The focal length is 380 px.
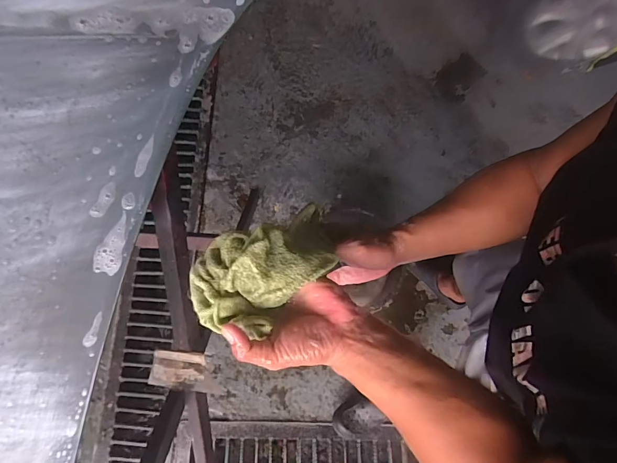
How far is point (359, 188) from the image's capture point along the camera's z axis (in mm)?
1402

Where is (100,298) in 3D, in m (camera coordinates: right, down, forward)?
(-0.219, 0.071, 0.398)

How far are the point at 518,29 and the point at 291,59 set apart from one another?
863mm

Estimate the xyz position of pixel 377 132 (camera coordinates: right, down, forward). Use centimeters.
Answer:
(27.7, -39.6, 150.4)

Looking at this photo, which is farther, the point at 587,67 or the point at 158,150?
the point at 587,67

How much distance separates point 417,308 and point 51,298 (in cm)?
115.1

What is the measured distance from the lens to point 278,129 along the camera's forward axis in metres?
1.487

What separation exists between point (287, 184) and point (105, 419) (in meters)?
1.006

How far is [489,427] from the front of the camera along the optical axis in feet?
1.075

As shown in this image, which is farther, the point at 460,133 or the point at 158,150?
the point at 460,133

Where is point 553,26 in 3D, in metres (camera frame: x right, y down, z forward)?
(0.860, -0.719, 1.322)

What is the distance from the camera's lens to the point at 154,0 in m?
0.504

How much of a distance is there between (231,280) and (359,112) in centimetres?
131.4

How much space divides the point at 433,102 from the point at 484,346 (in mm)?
1185

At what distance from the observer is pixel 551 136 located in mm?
1564

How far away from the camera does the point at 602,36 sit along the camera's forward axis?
4.365ft

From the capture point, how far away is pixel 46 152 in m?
0.437

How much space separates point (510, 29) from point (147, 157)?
1453 millimetres

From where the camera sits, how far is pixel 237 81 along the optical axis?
1.564 m

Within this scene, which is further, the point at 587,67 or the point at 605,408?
the point at 587,67

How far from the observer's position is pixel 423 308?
4.338 feet

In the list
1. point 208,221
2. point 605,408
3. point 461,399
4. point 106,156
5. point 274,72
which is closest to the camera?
point 605,408

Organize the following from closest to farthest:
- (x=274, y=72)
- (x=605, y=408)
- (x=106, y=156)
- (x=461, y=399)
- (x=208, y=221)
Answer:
1. (x=605, y=408)
2. (x=461, y=399)
3. (x=106, y=156)
4. (x=208, y=221)
5. (x=274, y=72)
